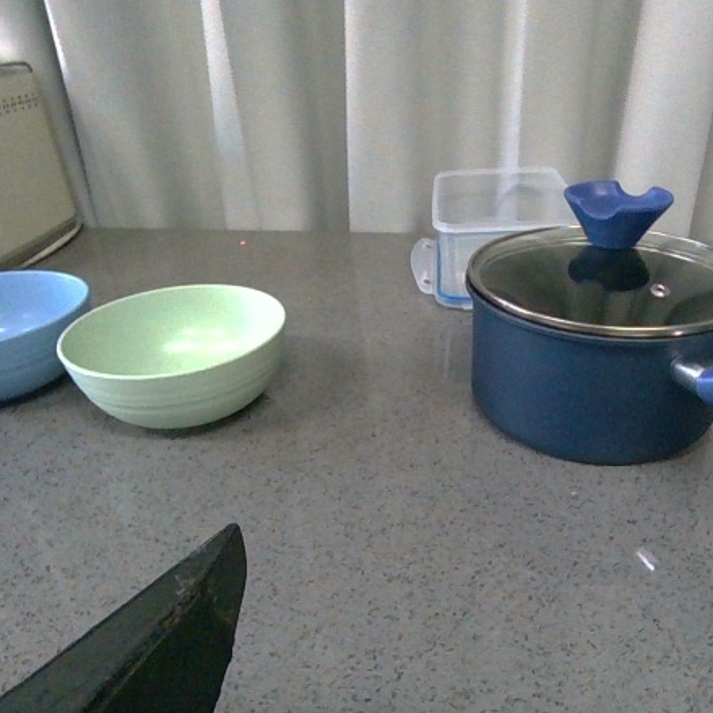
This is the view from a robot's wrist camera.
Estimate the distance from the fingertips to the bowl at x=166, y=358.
16.6 in
